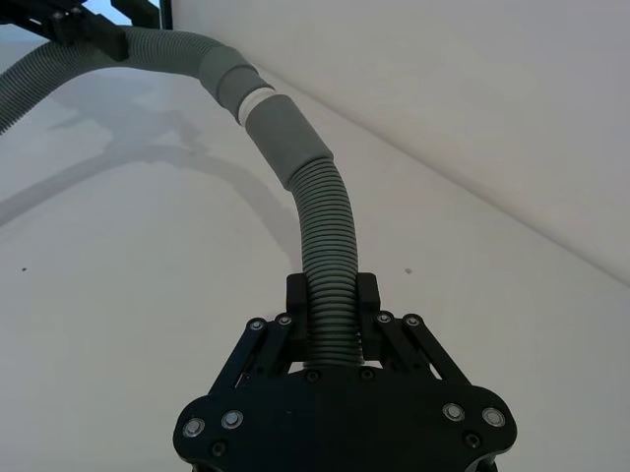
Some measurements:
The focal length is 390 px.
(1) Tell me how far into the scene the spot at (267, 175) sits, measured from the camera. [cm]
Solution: roughly 39.2 cm
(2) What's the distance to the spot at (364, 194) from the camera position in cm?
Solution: roughly 39.7 cm
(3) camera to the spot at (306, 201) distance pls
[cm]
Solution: roughly 17.8 cm
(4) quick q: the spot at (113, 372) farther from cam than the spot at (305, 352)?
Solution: yes
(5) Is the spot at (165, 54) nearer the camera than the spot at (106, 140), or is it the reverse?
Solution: the spot at (165, 54)
